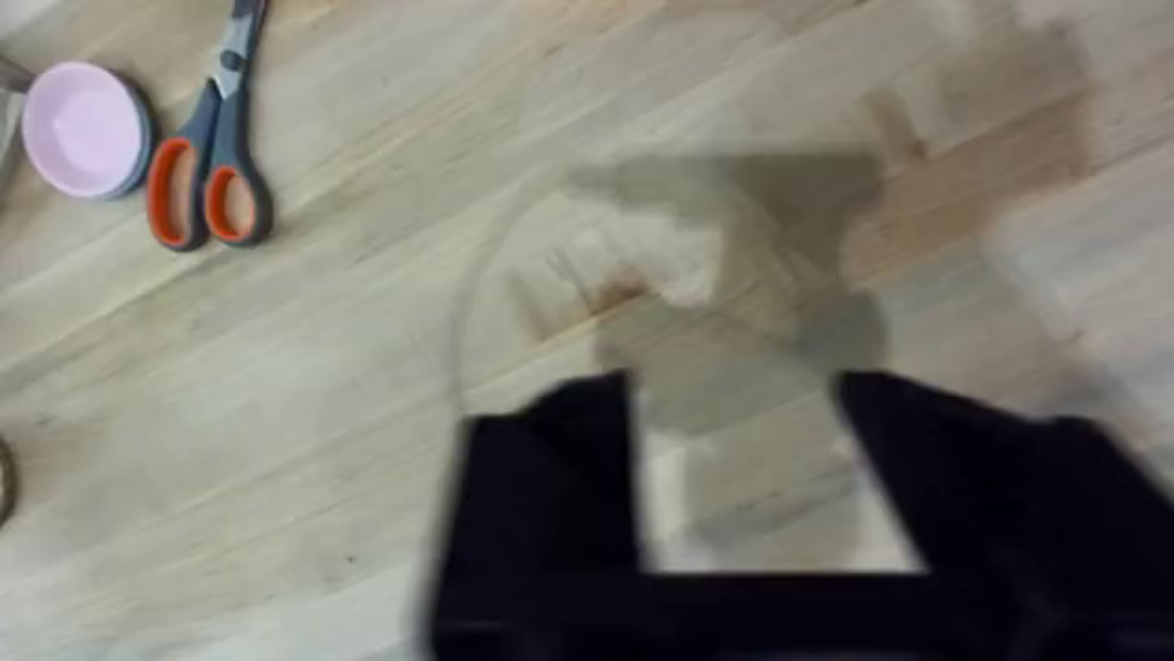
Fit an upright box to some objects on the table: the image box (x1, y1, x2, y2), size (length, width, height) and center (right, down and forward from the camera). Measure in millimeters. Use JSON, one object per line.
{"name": "pink bowl", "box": [22, 62, 147, 198], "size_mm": [78, 76, 15], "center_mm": [-310, -123, 416]}

